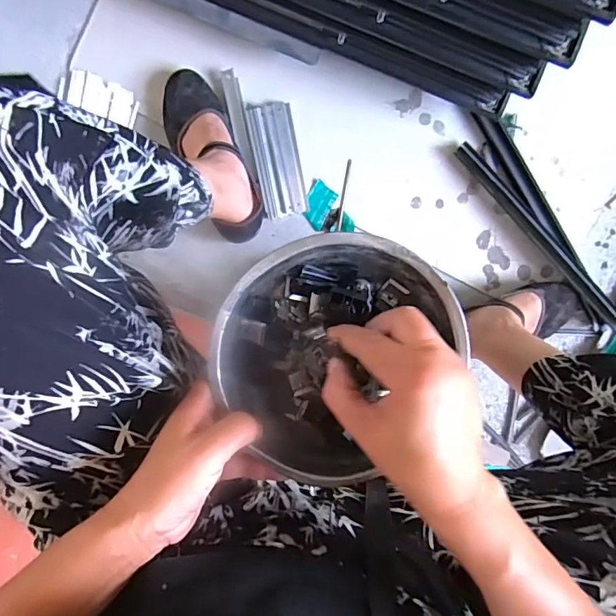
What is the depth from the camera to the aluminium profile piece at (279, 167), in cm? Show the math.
Edges: (264, 102), (286, 216)
Actual size across the view: about 17.6 cm
Size in the image = sqrt((286 - 264)^2 + (216 - 102)^2) = 116 px
Focal length: about 480 px
Distance = focal length * actual size / size in the image = 480 * 17.6 / 116 = 72.8 cm
